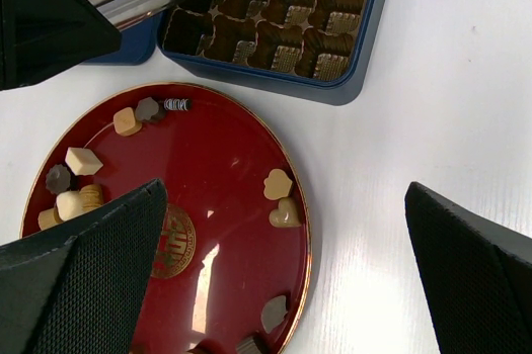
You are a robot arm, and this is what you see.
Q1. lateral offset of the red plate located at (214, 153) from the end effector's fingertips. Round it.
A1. 7 cm to the left

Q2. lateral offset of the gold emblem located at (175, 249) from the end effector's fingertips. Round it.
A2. 11 cm to the left

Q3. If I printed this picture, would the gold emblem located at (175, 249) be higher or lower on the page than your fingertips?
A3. lower

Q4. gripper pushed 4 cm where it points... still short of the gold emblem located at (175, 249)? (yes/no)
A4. yes

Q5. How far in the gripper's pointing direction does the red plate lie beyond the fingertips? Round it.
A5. ~15 cm

